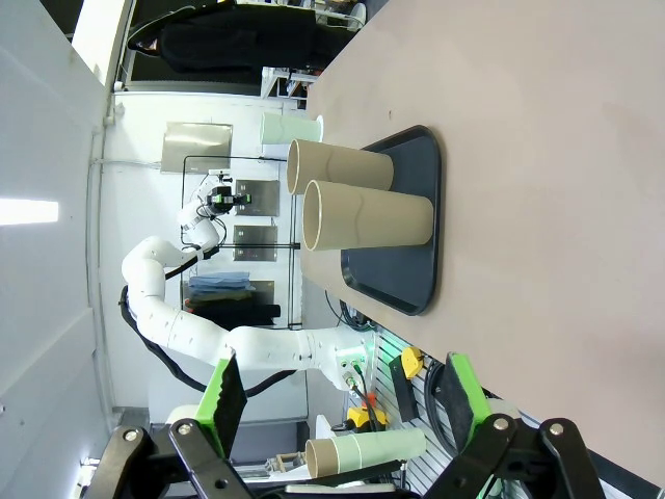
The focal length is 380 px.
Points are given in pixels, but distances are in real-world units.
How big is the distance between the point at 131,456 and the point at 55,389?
358.2 centimetres

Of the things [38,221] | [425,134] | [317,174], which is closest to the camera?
[425,134]

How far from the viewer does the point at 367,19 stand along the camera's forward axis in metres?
2.485

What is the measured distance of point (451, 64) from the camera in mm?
427

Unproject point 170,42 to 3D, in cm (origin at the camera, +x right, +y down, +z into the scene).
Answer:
(-106.5, -141.1, 202.2)

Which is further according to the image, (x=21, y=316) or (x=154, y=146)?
(x=154, y=146)

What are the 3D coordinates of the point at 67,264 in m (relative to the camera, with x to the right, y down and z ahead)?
(-2.618, 0.054, 3.061)

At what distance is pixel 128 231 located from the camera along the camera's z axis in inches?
155.19

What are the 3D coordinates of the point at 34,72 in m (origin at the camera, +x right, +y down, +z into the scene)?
(-2.297, -1.430, 1.970)

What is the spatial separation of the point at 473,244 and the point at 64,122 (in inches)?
147.64

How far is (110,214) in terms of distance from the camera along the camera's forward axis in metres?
3.869

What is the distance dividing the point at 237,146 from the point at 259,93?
776 mm

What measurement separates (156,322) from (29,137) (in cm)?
250.1

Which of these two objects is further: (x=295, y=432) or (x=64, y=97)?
(x=295, y=432)

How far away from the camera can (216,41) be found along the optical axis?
80.86 inches

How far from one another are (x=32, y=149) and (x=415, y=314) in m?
3.158

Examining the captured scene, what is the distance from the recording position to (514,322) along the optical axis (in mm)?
342

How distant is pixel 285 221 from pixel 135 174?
1.895 meters

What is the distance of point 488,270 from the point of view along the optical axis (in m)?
0.381

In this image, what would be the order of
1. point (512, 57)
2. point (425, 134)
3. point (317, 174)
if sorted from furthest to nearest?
point (317, 174), point (425, 134), point (512, 57)

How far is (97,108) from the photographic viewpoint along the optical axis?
3.489 m

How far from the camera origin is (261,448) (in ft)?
15.637

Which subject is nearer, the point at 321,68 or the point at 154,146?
the point at 321,68
